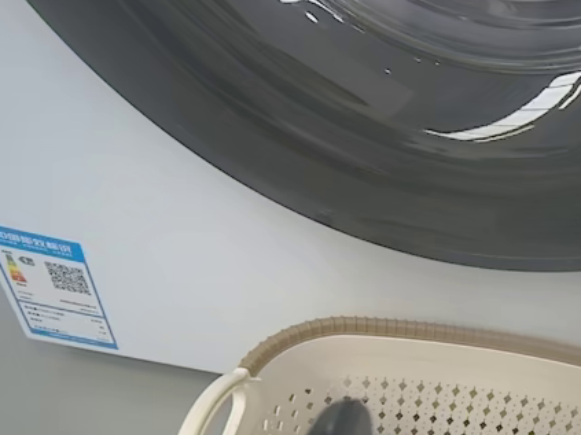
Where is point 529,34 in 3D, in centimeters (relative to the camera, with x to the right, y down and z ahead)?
(11.7, -9.4, 33.6)

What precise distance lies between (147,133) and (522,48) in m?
0.208

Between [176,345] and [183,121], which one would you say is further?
[176,345]

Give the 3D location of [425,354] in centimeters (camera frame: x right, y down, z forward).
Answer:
(8.6, 9.2, 44.7)

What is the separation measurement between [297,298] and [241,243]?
0.052 m

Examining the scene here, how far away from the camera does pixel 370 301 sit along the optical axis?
1.478ft

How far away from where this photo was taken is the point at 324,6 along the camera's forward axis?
343mm

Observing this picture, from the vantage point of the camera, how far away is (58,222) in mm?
485

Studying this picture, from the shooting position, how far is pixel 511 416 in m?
0.449

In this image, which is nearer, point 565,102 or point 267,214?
point 565,102

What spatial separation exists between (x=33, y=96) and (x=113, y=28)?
0.098 m

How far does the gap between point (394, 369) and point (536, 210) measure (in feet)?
0.579

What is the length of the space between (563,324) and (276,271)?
0.621ft

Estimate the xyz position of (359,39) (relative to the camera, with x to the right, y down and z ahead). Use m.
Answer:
(0.033, -0.085, 0.342)

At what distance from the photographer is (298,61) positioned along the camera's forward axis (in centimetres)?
34.0

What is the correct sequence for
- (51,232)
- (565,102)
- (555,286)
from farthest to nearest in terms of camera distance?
(51,232), (555,286), (565,102)

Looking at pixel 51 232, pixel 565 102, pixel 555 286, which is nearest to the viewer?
pixel 565 102

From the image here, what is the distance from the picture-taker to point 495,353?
435 mm

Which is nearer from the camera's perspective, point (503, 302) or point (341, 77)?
point (341, 77)

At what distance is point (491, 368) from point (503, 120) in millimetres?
194

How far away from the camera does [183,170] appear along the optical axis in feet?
1.403

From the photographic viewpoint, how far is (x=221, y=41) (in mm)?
341

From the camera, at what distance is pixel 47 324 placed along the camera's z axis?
1.819 feet
